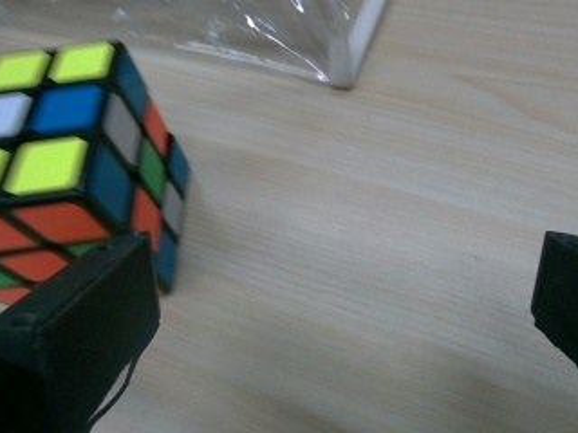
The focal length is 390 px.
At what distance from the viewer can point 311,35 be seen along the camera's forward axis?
0.654ft

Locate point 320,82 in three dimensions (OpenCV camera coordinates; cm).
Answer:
(1.5, -6.2, 17.9)

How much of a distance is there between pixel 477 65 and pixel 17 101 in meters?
0.175

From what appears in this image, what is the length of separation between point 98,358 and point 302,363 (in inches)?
2.47

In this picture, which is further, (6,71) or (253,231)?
(253,231)

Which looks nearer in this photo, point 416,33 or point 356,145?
point 356,145

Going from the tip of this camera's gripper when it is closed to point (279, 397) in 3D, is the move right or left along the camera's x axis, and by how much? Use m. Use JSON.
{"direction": "left", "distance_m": 0.018}

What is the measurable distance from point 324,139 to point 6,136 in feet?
0.342

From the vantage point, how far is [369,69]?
0.593 ft

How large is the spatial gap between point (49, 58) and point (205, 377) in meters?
0.100

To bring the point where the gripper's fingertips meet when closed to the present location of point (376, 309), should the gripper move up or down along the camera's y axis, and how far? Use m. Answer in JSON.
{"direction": "down", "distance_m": 0.022}

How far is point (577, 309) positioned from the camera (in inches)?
2.85

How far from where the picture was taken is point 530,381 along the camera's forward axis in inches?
4.11

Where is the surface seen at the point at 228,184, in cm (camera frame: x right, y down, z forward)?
(-2.3, -1.2, 15.3)

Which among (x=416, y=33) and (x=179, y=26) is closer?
(x=416, y=33)

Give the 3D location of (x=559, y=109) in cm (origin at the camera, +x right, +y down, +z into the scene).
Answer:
(11.1, -4.4, 15.5)

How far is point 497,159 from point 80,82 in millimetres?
140

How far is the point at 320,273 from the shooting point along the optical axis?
5.08 inches

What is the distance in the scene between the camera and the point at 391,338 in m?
0.115

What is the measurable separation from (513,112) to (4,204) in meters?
0.173

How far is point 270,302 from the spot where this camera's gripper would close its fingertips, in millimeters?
33

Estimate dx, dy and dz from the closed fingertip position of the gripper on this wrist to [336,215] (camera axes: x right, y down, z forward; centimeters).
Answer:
(0.2, -0.7, 2.8)

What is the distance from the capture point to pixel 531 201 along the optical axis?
0.438ft

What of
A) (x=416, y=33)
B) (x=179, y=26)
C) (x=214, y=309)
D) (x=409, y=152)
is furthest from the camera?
(x=179, y=26)

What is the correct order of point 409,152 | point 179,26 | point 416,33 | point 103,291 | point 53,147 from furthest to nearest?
point 179,26 > point 416,33 > point 409,152 > point 53,147 > point 103,291

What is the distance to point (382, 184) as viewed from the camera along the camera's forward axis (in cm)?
14.5

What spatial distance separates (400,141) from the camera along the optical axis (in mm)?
155
